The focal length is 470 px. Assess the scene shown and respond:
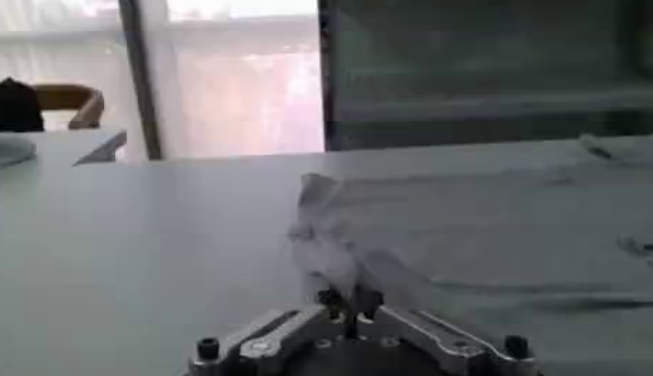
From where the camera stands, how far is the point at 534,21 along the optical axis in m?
1.430

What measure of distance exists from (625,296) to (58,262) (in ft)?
1.383

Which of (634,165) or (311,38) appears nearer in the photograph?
(634,165)

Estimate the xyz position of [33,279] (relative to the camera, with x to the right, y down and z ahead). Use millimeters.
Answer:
(-231, 72, 360)

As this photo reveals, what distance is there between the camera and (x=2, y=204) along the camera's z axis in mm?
507

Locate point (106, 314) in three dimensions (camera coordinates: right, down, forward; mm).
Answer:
(-150, 86, 314)

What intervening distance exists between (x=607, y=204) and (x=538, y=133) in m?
1.197

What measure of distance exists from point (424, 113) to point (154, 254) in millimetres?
871

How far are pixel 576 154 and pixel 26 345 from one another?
23.04 inches

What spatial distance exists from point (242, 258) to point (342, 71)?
119.7 cm

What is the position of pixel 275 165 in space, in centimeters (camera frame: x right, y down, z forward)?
(-6.5, -2.8, 58.6)

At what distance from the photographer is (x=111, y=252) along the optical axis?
395 millimetres

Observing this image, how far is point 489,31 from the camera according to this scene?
1440 millimetres

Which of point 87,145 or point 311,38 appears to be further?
point 311,38

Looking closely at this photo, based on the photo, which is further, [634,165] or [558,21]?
[558,21]

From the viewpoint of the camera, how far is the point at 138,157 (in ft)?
6.123

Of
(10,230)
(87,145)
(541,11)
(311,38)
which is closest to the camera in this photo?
(10,230)

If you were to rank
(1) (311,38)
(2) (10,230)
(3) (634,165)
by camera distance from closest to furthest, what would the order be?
(2) (10,230), (3) (634,165), (1) (311,38)

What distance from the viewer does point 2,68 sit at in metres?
1.766

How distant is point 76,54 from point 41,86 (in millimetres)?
190

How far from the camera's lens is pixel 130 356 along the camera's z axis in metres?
0.275

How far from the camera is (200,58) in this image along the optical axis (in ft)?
5.581

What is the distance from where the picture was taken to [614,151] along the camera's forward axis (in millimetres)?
560
